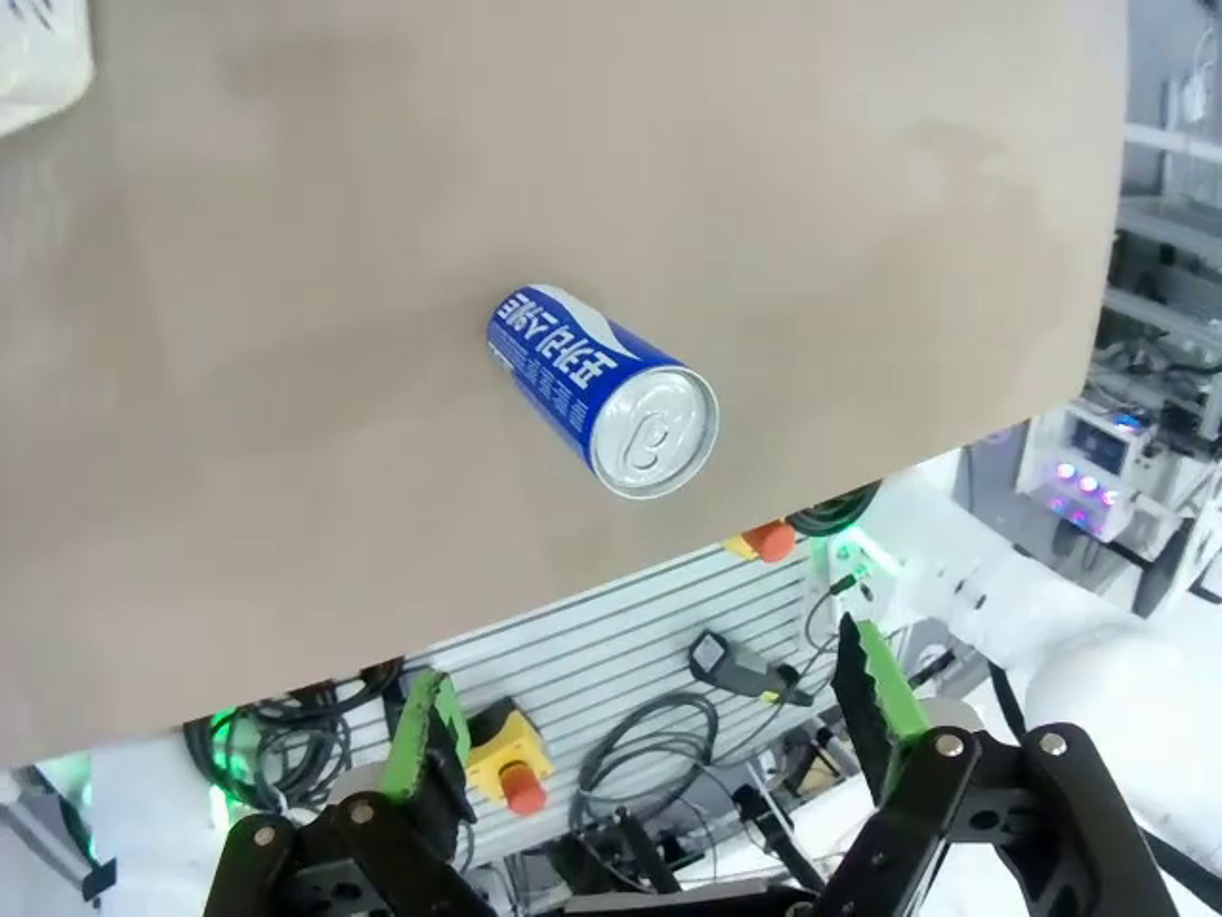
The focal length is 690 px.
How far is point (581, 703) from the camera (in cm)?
70.4
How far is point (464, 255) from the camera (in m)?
0.313
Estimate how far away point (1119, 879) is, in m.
0.067
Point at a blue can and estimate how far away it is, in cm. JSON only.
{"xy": [638, 415], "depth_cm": 23.6}
